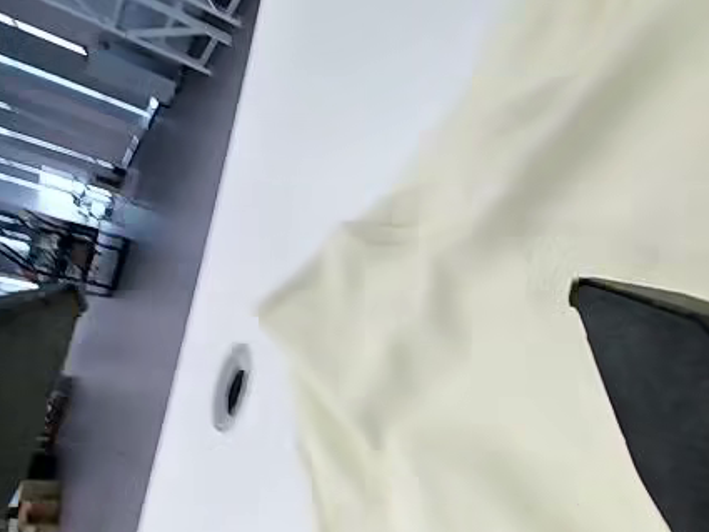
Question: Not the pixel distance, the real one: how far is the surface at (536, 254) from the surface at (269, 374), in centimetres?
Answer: roughly 22.9 cm

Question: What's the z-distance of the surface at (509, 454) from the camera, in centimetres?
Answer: About 19.1 cm from the camera.

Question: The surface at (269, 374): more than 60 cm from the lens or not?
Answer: no

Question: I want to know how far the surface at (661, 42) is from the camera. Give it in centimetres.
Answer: 18.9 cm, roughly.

